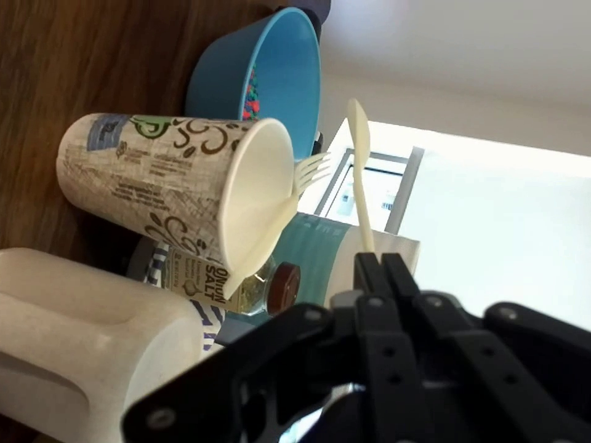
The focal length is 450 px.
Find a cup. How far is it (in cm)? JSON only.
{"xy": [183, 177], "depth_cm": 22.2}
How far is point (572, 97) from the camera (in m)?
1.57
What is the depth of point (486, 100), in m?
1.68
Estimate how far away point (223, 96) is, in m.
0.32
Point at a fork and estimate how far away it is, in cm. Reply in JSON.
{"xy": [311, 168], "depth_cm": 31.0}
